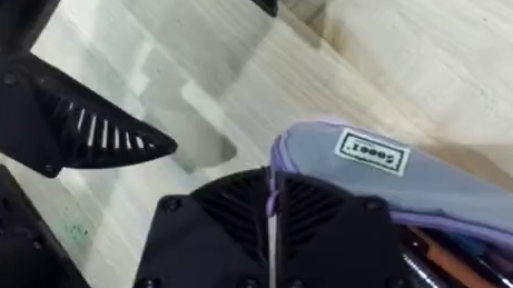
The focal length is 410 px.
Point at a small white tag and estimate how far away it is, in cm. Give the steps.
Position in the image: (373, 152)
Endpoints: (339, 141), (406, 163)
Span in pixels = √((406 − 339)² + (163 − 141)²) = 71 px
True span ≈ 3.9 cm
Distance from the camera = focal length × true span / span in pixels = 410 × 3.9 / 71 = 22.5 cm
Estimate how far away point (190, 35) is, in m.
0.335
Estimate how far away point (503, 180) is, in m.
0.255
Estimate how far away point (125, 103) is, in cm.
35.4
